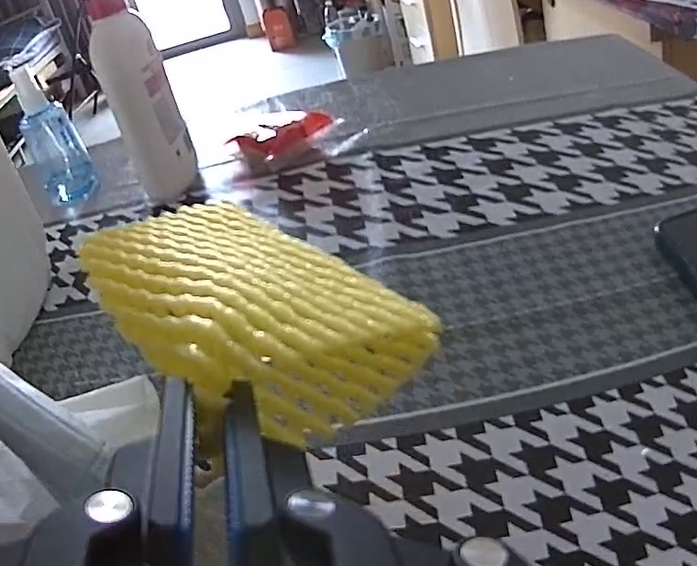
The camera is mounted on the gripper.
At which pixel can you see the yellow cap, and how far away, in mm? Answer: I can't see the yellow cap here.
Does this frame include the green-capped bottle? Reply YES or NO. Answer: NO
How far is the blue sanitizer bottle from me, looking through this camera in mm? Roughly is fine. Tell me briefly. Answer: Around 420 mm.
